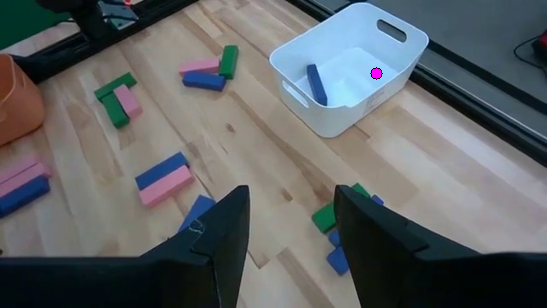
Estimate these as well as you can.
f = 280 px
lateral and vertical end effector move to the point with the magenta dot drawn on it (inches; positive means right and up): (6, 1)
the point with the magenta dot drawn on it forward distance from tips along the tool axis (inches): 15
